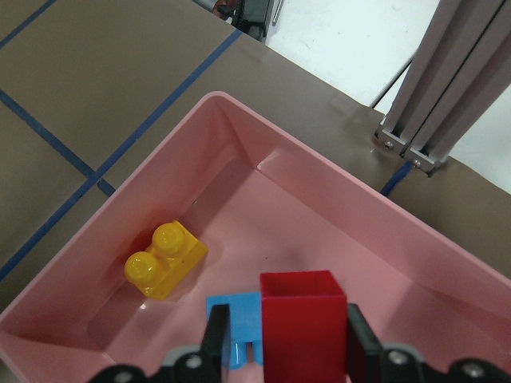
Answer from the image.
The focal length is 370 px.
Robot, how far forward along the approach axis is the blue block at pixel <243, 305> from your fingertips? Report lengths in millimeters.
Close to 138 mm.
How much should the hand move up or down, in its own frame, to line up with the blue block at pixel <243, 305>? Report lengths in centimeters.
Shift 5 cm down.
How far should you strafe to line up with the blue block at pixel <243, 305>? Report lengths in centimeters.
Maybe 2 cm left.
